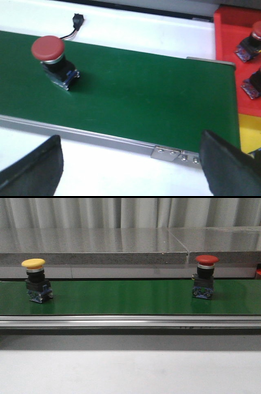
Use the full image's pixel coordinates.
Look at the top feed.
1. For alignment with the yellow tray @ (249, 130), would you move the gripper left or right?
It's right for the yellow tray @ (249, 130).
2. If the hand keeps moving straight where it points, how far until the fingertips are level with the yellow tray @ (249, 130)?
Around 20 cm to go.
